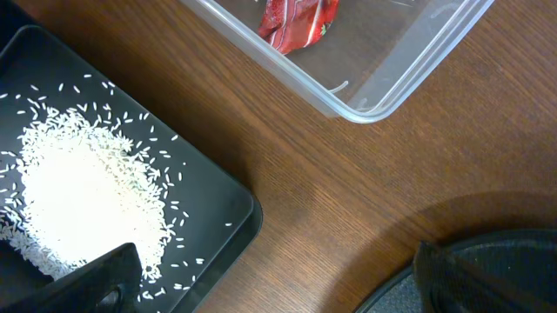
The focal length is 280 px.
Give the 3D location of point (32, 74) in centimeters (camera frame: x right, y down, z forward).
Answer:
(-20.9, -7.0, 23.6)

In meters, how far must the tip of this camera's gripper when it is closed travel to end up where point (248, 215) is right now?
0.152

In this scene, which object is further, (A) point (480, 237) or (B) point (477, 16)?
(A) point (480, 237)

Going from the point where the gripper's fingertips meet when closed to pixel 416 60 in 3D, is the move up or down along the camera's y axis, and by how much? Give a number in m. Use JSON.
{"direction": "up", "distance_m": 0.087}

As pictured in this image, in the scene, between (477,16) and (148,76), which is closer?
(477,16)

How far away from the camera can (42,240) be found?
0.793 ft

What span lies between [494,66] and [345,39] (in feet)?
0.444

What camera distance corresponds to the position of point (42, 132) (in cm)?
23.7

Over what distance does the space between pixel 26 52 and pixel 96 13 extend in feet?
0.216

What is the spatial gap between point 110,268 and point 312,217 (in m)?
0.189

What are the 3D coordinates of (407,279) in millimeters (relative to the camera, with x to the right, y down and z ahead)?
(113, 108, 249)

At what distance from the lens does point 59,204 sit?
240 millimetres

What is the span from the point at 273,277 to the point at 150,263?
109 mm

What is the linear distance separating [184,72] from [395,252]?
9.67 inches

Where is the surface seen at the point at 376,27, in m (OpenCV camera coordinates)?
(0.084, -0.114, 0.245)

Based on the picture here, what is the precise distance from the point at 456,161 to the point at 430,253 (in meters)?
0.200

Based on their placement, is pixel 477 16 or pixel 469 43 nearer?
pixel 477 16

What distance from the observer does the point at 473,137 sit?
25.0 centimetres

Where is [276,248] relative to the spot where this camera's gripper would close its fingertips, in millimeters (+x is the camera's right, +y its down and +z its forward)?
(-2, 47, 156)

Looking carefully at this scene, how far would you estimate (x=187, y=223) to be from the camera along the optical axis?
0.243 meters

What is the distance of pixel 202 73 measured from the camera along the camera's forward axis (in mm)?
244

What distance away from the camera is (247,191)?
0.243m

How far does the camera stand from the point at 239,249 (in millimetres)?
240

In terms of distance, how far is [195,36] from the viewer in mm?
243

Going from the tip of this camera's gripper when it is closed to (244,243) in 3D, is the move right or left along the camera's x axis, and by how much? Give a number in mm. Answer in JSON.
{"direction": "left", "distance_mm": 29}
